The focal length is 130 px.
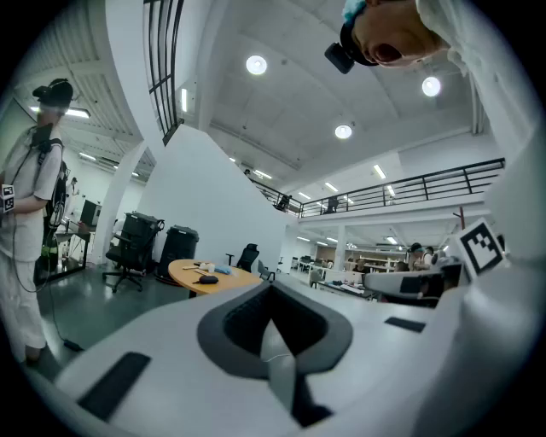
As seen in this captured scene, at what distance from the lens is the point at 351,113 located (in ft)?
10.632

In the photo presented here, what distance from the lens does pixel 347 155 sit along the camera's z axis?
4.555 meters

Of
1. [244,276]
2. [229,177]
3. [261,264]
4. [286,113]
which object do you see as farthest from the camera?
[286,113]

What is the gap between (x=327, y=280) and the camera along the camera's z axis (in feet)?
6.118

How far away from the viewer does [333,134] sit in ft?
14.151

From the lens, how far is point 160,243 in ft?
7.038

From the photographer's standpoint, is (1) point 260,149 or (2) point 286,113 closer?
(2) point 286,113

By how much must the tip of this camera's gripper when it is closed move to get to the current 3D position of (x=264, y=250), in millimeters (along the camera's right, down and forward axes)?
(-199, 819, 3328)

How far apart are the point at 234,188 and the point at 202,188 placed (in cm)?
76.7

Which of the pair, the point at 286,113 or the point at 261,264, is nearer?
the point at 261,264

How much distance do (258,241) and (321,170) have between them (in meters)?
4.730

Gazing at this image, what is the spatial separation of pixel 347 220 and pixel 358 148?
2.969 m

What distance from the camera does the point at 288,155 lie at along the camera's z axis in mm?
6359

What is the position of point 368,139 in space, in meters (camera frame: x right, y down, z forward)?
(3.583, -2.948, 3.690)

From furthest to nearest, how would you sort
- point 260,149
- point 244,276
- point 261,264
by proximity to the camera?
point 260,149
point 261,264
point 244,276

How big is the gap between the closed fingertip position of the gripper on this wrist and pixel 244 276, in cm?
137.3

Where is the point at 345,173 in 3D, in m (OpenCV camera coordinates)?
(3.784, -2.297, 5.865)

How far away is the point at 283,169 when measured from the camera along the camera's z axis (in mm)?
7515

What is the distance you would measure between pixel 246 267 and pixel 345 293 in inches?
79.92

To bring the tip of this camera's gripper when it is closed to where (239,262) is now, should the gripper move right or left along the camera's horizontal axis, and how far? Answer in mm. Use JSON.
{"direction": "left", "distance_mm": 783}

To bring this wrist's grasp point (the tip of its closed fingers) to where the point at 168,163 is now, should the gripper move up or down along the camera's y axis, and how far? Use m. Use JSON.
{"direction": "up", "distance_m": 1.321}

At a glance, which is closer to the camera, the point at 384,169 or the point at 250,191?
the point at 250,191

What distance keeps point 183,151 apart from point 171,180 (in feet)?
2.569

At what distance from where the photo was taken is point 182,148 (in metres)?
2.525

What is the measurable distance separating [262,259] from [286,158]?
5551 mm

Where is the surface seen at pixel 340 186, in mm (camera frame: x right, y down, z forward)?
(4131, -1925, 7069)

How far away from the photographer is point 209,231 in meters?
2.766
